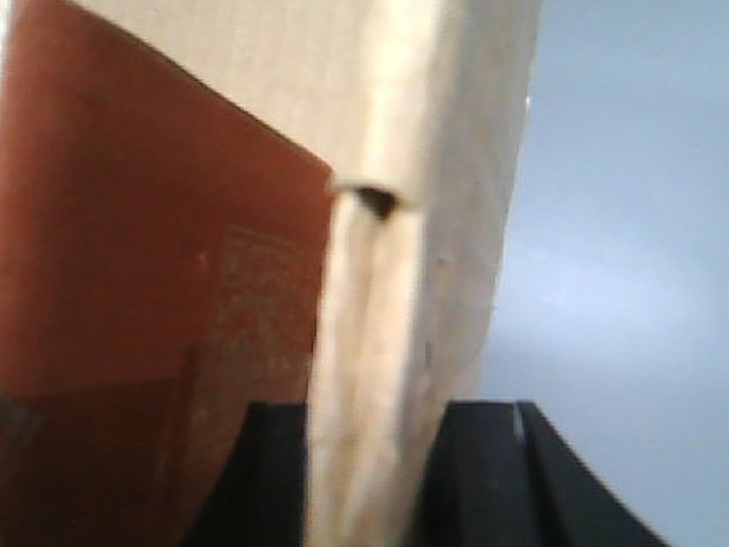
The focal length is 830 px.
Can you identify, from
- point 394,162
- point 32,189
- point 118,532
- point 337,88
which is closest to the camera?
point 394,162

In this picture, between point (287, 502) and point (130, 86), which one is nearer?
point (287, 502)

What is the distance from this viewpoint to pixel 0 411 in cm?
10.6

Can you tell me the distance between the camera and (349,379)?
0.278 ft

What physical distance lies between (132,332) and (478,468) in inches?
2.37

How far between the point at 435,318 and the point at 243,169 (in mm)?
70

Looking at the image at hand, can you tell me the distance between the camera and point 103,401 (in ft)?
0.41

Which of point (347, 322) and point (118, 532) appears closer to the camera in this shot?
point (347, 322)

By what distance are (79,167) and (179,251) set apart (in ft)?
0.10

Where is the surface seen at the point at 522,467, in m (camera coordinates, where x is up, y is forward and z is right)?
(-0.022, 0.095, 0.018)

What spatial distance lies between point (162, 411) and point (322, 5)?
16.3 centimetres

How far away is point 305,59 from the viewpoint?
0.26 meters

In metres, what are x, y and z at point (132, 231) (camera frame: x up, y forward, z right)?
(0.006, 0.124, -0.034)

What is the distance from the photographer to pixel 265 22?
0.27 metres

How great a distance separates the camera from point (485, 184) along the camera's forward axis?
16.7cm

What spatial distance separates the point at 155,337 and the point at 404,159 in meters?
0.07

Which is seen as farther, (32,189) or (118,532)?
(118,532)

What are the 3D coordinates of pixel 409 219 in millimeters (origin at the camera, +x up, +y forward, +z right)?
(6, 84, 5)

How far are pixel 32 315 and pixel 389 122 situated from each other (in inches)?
2.14

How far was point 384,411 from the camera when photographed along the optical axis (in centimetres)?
8.4

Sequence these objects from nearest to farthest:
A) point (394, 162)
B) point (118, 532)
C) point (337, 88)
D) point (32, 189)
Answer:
point (394, 162) < point (32, 189) < point (118, 532) < point (337, 88)

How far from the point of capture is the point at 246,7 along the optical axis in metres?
0.27

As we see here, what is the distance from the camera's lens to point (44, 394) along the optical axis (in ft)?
0.37
